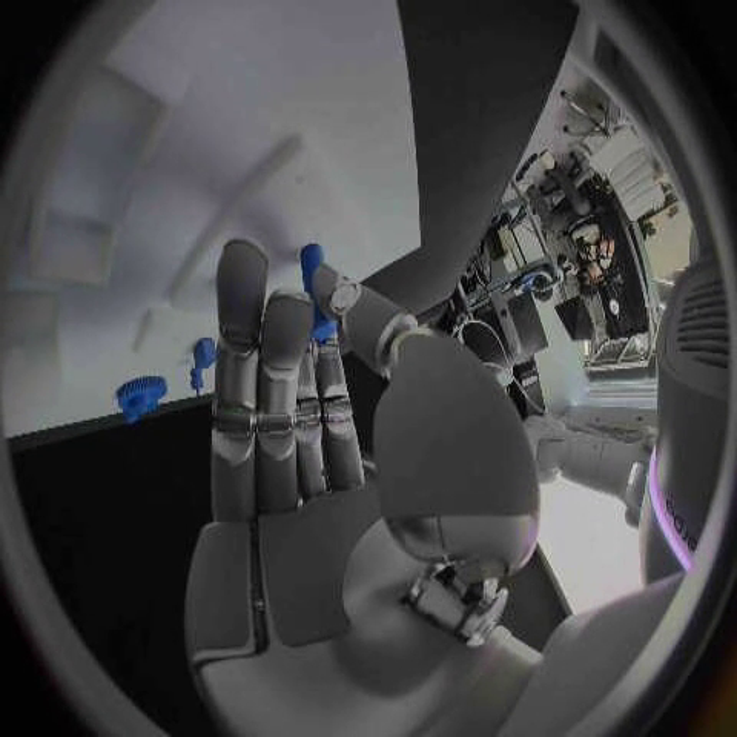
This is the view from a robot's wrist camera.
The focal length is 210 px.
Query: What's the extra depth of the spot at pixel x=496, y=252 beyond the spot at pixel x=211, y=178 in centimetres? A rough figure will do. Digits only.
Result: 98
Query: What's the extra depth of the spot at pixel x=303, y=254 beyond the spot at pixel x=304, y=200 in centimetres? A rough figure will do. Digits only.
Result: 3
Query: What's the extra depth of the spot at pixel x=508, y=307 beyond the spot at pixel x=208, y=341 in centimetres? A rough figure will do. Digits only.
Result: 87
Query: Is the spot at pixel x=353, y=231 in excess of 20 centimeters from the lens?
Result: no
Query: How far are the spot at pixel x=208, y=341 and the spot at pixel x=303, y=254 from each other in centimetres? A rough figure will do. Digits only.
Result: 11
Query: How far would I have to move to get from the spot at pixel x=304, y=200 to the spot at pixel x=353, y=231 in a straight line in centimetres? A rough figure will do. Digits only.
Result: 5
